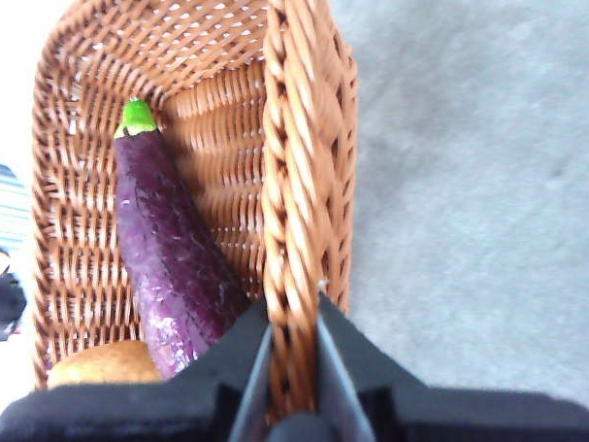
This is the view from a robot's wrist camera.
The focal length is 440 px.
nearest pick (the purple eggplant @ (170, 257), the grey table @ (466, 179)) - The purple eggplant
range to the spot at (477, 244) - 23.9 cm
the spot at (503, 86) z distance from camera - 24.2 cm
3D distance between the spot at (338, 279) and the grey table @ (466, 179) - 13.1 cm
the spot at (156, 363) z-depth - 18.4 cm
